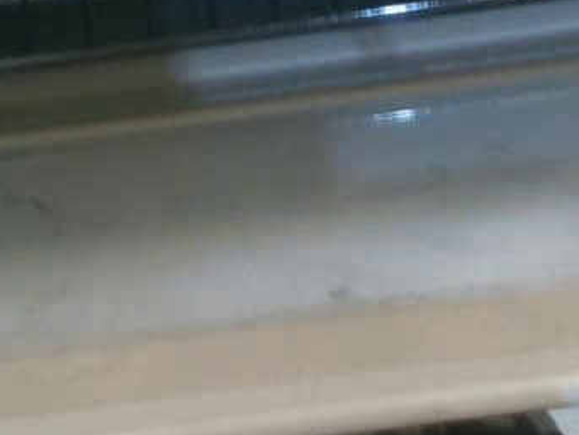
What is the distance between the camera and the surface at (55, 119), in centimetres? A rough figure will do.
38 cm

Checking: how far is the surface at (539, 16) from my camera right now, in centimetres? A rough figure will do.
39 cm

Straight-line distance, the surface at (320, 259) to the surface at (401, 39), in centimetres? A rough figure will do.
9 cm

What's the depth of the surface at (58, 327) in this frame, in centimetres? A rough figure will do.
39 cm

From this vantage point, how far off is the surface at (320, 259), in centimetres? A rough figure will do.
40 cm

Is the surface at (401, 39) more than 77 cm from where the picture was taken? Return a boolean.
false

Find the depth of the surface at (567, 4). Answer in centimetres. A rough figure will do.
39 cm

